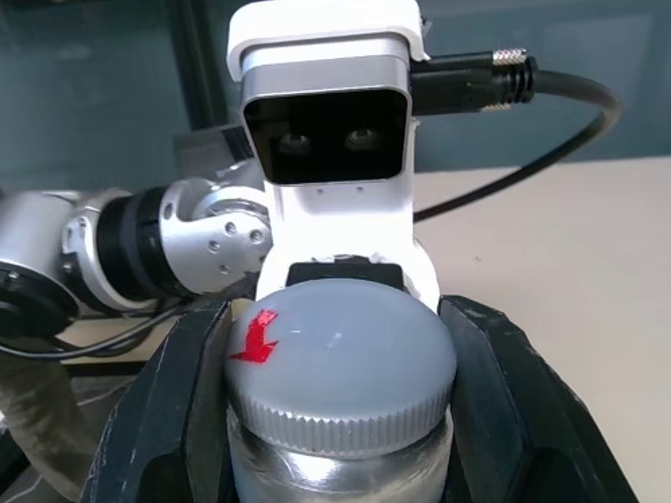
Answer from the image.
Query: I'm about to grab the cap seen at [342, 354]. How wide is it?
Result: 4.9 cm
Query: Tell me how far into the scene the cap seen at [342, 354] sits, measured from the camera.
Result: 11.4 cm
